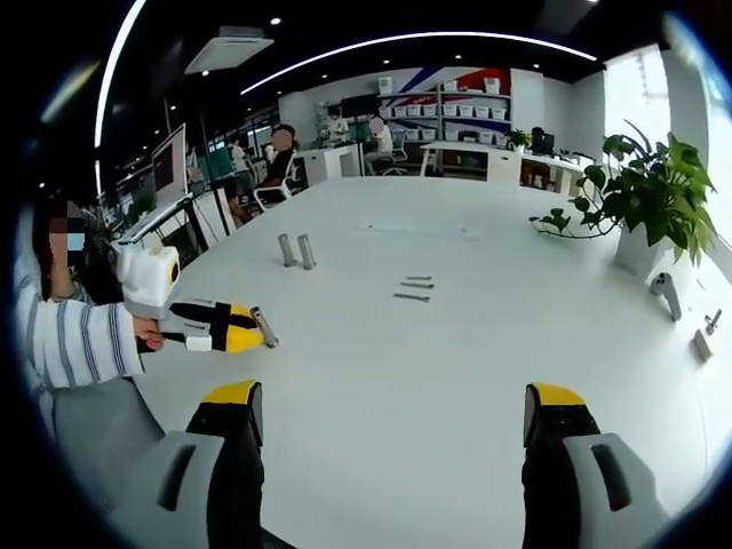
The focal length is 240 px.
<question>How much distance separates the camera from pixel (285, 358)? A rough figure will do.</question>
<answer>Around 28 centimetres</answer>
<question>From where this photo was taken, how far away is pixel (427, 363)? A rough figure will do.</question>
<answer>Around 26 centimetres</answer>
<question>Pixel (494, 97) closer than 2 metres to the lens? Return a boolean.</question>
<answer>False</answer>
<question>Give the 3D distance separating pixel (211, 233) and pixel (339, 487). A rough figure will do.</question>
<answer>Around 218 centimetres</answer>
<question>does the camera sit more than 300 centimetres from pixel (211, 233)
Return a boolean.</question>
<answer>False</answer>
